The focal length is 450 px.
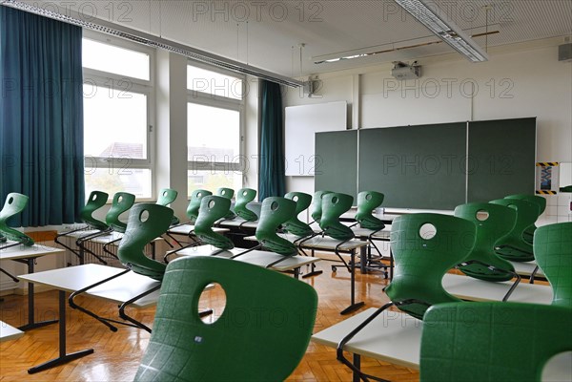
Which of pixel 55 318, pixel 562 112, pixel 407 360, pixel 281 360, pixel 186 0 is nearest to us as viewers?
pixel 281 360

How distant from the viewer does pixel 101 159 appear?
245 inches

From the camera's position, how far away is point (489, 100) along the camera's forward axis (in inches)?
272

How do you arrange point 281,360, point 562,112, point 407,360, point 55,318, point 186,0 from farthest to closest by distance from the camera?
point 562,112 → point 186,0 → point 55,318 → point 407,360 → point 281,360

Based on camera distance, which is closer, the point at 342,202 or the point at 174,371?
the point at 174,371

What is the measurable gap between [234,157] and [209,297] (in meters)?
4.20

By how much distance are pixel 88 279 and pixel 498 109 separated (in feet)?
20.6

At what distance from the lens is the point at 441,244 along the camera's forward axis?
1.83 meters

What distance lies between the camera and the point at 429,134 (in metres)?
7.17

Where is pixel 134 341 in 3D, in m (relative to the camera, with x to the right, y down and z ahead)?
(-1.22, 1.21, 3.62)

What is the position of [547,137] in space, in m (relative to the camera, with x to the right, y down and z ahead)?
(3.76, -0.76, 6.44)

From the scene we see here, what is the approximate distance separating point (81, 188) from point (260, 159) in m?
3.73

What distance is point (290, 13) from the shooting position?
5.47 m

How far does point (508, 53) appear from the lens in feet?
22.2

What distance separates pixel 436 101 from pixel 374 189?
69.2 inches

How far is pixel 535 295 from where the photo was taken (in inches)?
90.6

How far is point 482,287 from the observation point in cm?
241

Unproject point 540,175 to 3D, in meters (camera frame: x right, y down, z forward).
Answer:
(3.68, -0.23, 6.48)

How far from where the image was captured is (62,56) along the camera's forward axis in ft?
18.3

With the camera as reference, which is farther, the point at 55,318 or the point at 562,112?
the point at 562,112

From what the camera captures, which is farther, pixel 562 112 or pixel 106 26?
pixel 562 112

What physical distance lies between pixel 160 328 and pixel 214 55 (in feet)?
16.4

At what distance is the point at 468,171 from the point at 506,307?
6498 millimetres
